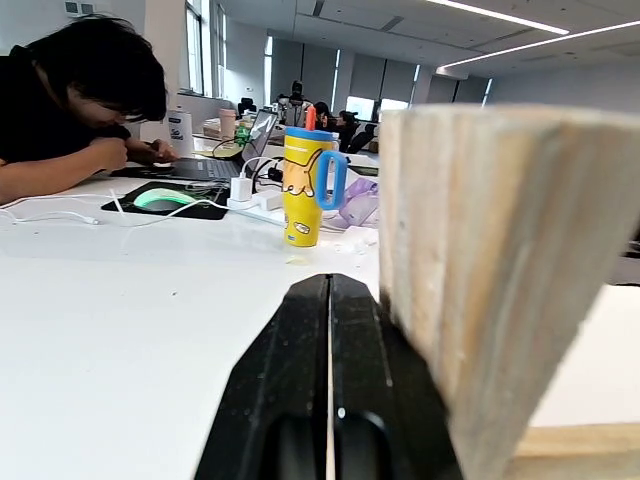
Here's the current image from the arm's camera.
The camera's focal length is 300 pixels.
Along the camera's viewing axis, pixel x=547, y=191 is 45 mm out.
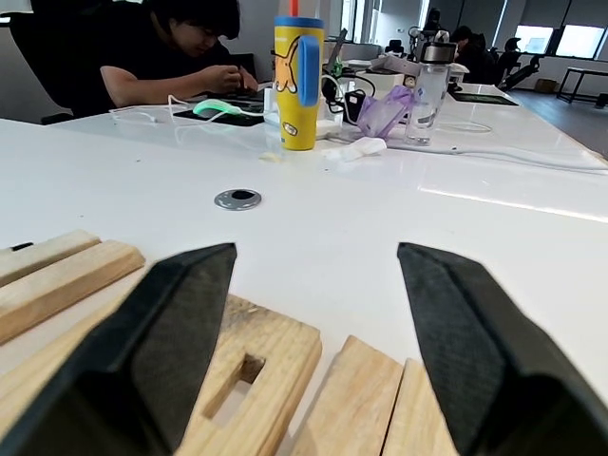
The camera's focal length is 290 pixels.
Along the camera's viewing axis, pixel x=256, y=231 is 308 mm out.
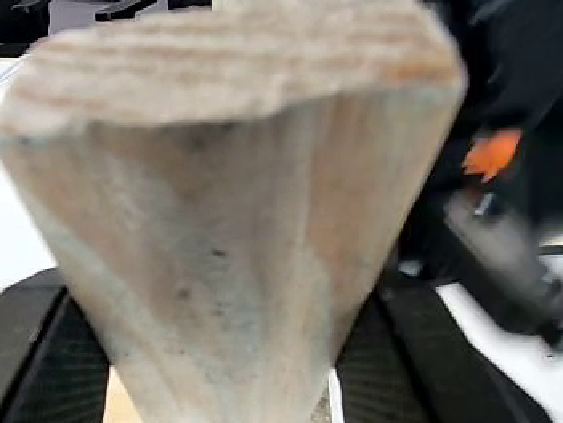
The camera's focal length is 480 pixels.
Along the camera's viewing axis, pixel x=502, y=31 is 109 mm out.
